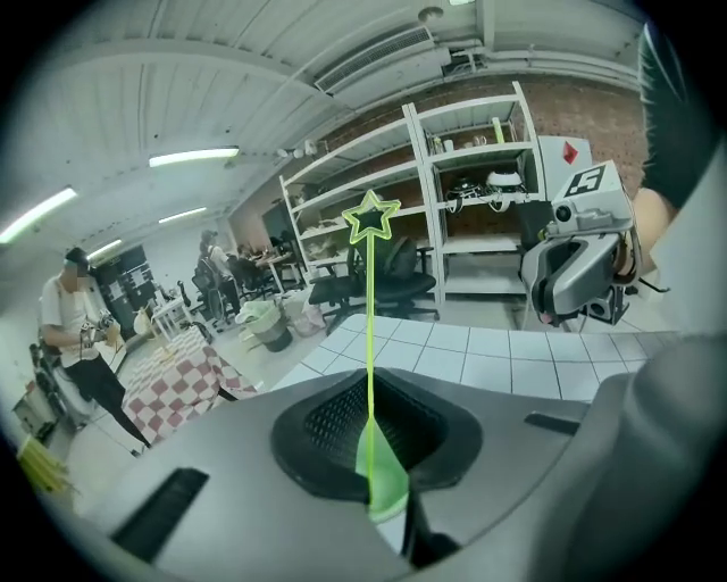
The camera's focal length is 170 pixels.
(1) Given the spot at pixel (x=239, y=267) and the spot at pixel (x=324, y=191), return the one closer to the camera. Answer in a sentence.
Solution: From the camera's viewpoint, the closer of the spot at pixel (x=239, y=267) and the spot at pixel (x=324, y=191) is the spot at pixel (x=324, y=191).
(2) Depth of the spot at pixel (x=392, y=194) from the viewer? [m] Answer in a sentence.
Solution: In this image, the depth of the spot at pixel (x=392, y=194) is roughly 2.19m.
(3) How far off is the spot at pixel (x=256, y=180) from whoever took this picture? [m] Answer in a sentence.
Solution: Along the camera's viewing axis, the spot at pixel (x=256, y=180) is 3.39m out.
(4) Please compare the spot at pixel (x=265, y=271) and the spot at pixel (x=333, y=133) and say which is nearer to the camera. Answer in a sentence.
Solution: For the spot at pixel (x=265, y=271) versus the spot at pixel (x=333, y=133), closer to the camera is the spot at pixel (x=333, y=133).
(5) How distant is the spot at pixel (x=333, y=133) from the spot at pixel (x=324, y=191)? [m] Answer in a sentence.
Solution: The straight-line distance between the spot at pixel (x=324, y=191) and the spot at pixel (x=333, y=133) is 1.14m.
